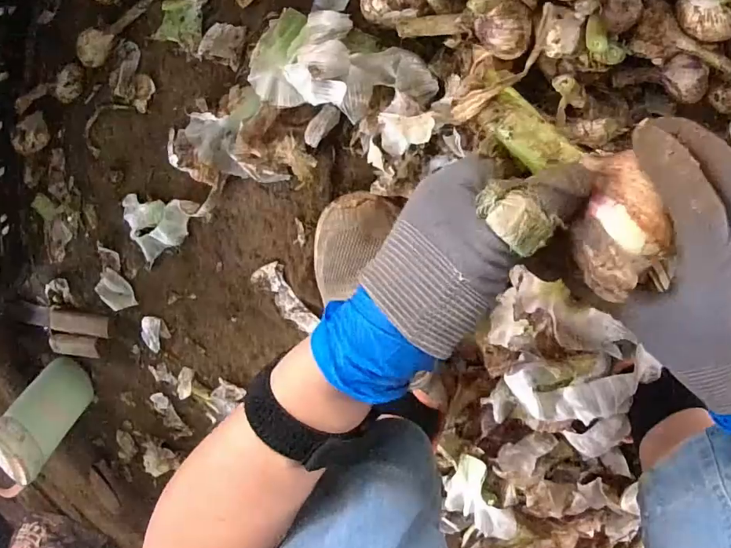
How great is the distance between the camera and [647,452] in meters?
0.297

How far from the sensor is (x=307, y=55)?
1.062 feet

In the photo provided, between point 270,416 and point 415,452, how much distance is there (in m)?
0.109

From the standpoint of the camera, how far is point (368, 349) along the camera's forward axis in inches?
7.95

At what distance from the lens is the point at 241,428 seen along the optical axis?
22.3 cm

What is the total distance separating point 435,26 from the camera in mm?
301

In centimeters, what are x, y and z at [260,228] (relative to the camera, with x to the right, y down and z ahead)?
(-10.3, -4.4, 45.9)

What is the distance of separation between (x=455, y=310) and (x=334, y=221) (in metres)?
0.208

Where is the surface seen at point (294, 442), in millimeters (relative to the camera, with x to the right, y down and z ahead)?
(-37, 77, 216)

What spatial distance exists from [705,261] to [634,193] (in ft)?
0.131

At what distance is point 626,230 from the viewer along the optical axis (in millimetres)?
170

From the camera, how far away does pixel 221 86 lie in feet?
1.324

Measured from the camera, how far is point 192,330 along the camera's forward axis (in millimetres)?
546

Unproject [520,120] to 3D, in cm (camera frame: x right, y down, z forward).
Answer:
(6.3, -6.6, 19.1)

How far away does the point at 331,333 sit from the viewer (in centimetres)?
21.1
